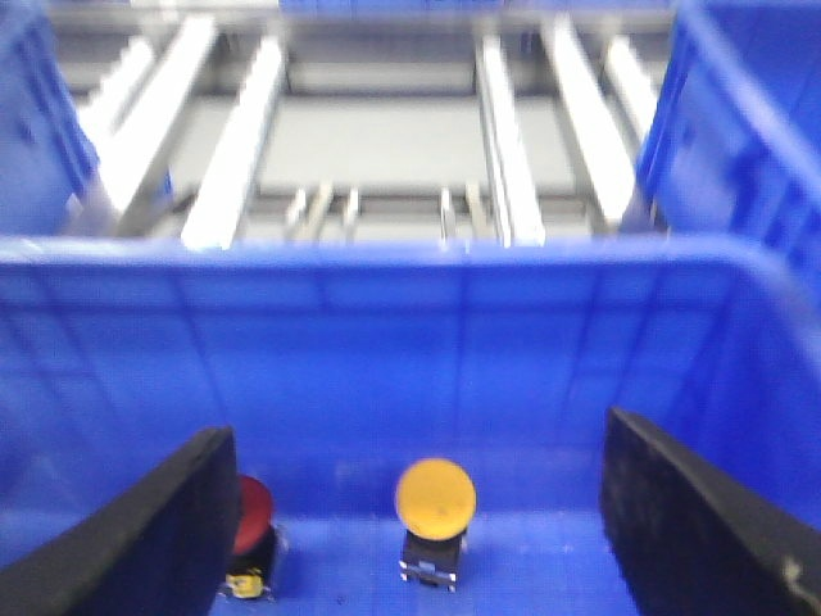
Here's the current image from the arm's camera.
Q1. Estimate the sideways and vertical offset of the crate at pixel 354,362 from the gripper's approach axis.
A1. left 3.3 centimetres; down 8.5 centimetres

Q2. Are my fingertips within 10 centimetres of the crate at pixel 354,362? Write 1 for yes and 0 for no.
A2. 0

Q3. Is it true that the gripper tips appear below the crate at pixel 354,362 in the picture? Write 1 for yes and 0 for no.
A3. 1

